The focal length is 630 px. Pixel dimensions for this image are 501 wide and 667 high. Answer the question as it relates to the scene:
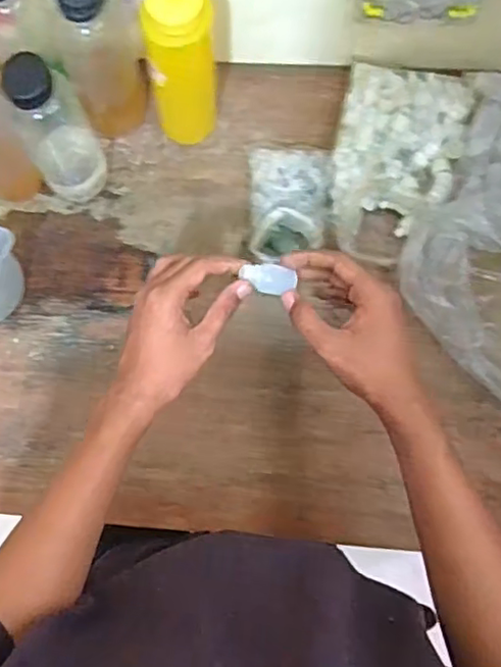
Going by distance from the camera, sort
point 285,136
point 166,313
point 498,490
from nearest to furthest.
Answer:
point 166,313, point 498,490, point 285,136

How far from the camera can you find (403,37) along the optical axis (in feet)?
2.561

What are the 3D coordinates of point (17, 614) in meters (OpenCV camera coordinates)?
(-0.147, 0.178, 0.375)

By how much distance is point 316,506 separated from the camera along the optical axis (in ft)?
2.050

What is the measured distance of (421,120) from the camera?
0.667 metres

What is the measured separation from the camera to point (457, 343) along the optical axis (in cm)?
63.8

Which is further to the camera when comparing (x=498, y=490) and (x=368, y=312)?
(x=498, y=490)

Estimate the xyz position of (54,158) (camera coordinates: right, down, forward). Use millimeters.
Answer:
(-195, -172, 623)

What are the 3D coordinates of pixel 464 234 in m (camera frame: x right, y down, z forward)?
(0.198, -0.091, 0.628)

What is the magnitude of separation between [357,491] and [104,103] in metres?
0.453

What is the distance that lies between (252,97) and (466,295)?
0.302 metres

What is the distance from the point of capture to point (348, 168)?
2.135 feet

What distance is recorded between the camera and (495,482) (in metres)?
0.633

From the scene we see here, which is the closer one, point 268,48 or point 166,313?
point 166,313

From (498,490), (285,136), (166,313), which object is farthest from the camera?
(285,136)

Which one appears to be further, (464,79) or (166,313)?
(464,79)

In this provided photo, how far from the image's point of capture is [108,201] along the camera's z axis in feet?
2.193

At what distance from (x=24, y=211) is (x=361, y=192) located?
35.0cm

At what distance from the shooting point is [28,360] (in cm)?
62.6

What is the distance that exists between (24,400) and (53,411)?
0.032 meters

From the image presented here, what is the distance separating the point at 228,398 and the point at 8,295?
247 millimetres

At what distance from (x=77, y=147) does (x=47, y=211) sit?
77 millimetres

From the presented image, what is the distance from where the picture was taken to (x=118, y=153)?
0.675 metres
